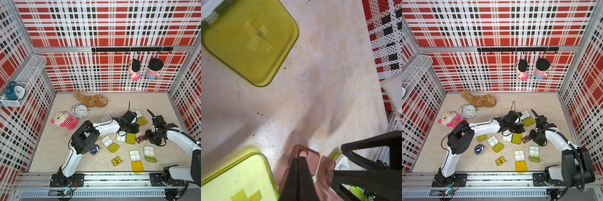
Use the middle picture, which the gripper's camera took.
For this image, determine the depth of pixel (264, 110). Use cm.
13.0 cm.
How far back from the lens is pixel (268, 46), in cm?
13.2 cm.
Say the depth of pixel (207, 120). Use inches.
3.8 in.
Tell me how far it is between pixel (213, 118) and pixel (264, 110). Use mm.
47 mm.
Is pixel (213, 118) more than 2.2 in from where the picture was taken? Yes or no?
Yes.
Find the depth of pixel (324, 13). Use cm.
20.1 cm.
